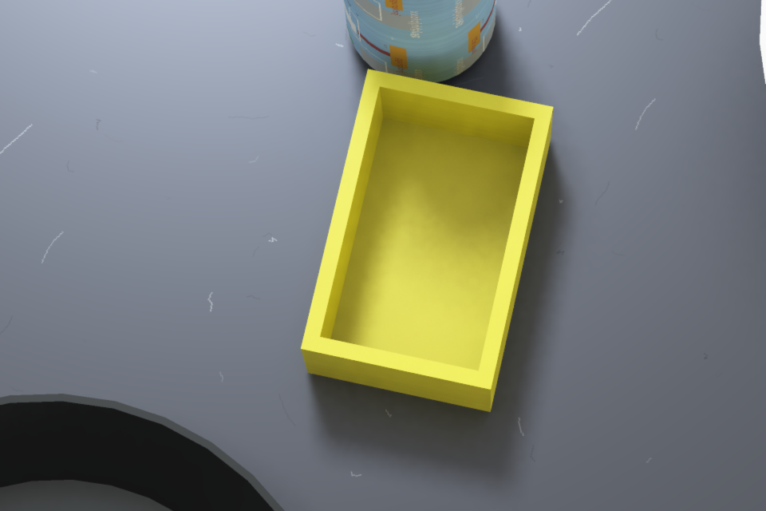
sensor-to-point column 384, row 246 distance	112.3 cm.
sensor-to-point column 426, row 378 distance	107.1 cm.
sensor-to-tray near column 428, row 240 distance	112.3 cm.
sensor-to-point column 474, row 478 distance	110.0 cm.
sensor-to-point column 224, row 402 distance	111.2 cm.
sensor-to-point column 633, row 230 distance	112.4 cm.
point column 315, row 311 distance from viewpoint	107.4 cm.
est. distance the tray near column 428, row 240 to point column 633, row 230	8.5 cm.
